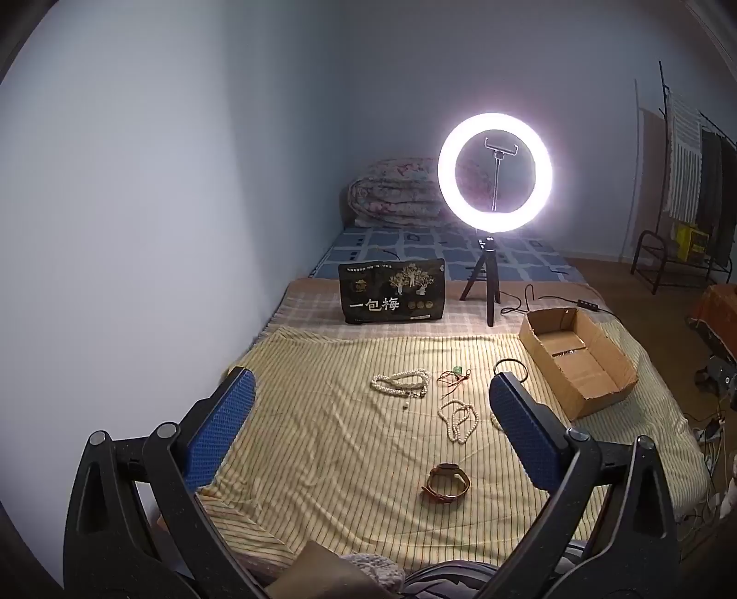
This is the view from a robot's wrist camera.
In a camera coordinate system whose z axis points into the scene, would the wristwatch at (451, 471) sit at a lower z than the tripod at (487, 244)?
Yes.
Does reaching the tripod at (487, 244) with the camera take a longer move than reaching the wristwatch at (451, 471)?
Yes.
